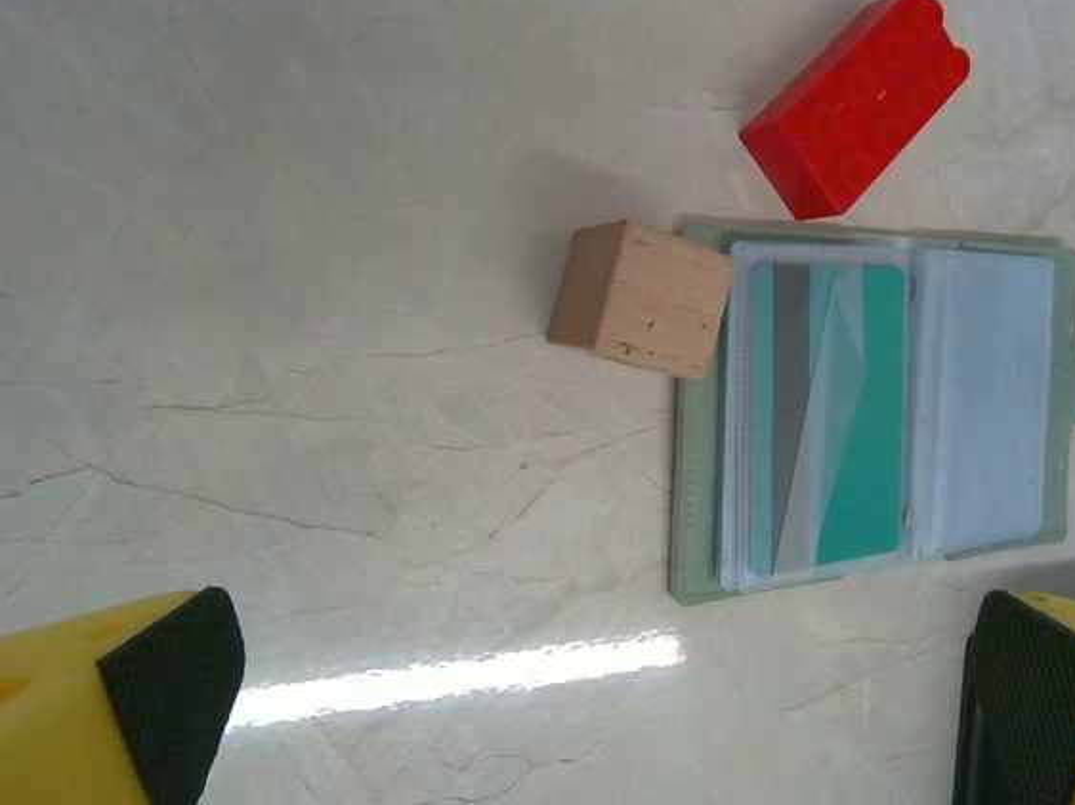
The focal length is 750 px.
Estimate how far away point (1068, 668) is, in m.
0.075
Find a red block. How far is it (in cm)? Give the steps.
Position in the image: (858, 103)
Edges: (775, 187), (944, 22)
Size in pixels = √((944 − 775)² + (187 − 22)²) = 236 px
Physical size ≈ 6.6 cm
Depth = focal length × physical size / size in pixels = 750 × 6.6 / 236 = 21.0 cm
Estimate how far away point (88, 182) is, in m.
0.146
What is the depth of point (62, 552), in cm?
14.8
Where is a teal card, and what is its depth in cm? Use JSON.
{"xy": [864, 414], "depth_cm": 21.7}
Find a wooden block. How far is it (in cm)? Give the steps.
Position in the image: (640, 294)
Edges: (564, 274), (721, 317)
Size in pixels = √((721 − 564)² + (317 − 274)²) = 163 px
Physical size ≈ 3.9 cm
Depth = focal length × physical size / size in pixels = 750 × 3.9 / 163 = 17.9 cm
